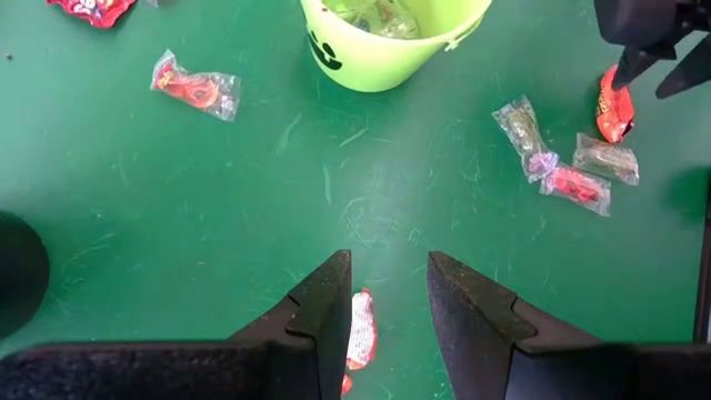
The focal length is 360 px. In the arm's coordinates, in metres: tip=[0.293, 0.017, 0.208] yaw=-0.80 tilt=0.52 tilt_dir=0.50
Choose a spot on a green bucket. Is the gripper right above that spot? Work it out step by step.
Green bucket: pixel (369, 61)
Going straight down, the gripper lands at: (335, 261)
Error right in the image ~ 0.016 m
Error up in the image ~ 0.142 m
Image right, in the arm's axes = (cos(yaw), sin(yaw)) = (cos(-0.80), sin(-0.80)) = (0.697, -0.717)
Image up, in the arm's axes = (-sin(yaw), cos(yaw)) = (0.717, 0.697)
Move = error right * image right + error up * image up = 0.016 * (0.697, -0.717) + 0.142 * (0.717, 0.697) = (0.113, 0.088) m
Target = tip + move = (0.293, 0.017) + (0.113, 0.088) = (0.406, 0.105) m
Length of the move = sqrt(0.113**2 + 0.088**2) = 0.143 m
Lined up (within 0.02 m)? 0.143 >= 0.02, so no
